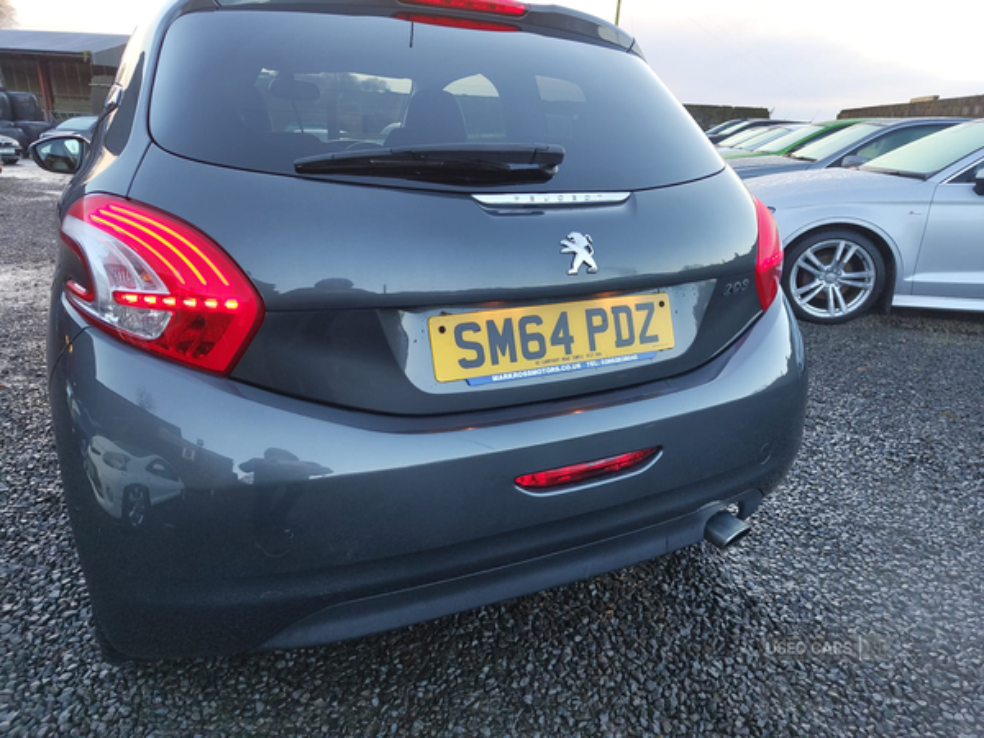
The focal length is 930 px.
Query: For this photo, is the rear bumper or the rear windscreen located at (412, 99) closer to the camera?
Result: The rear bumper.
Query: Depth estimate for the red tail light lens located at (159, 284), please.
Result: 1.71 metres.
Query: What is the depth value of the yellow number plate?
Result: 1.88 metres.
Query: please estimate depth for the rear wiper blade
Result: 1.83 metres.
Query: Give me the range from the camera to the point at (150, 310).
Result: 1.72 metres.
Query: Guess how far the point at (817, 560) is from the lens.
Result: 2.71 metres.
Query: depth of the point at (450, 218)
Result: 1.80 metres.
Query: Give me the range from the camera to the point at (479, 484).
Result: 1.79 metres.
